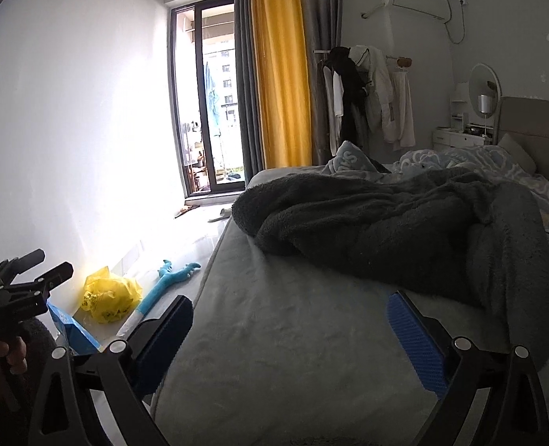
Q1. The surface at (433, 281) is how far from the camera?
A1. 0.335 m or so.

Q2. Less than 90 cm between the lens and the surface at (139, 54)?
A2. Nope.

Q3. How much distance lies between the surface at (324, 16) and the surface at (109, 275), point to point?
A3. It comes to 2.544 m.

